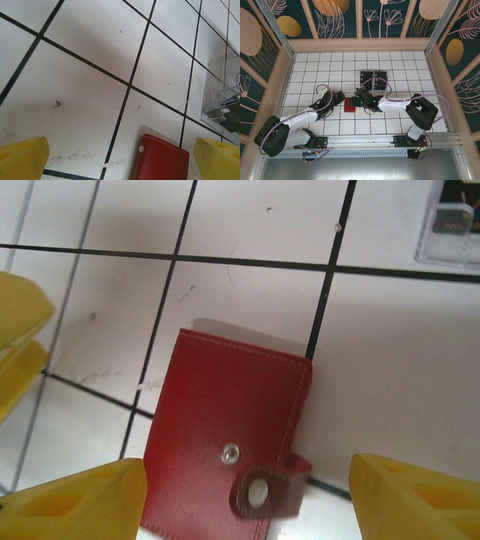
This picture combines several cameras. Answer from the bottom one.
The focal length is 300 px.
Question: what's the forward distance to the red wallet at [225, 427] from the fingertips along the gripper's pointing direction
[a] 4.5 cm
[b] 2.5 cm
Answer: a

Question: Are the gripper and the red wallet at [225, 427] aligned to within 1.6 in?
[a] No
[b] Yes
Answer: b

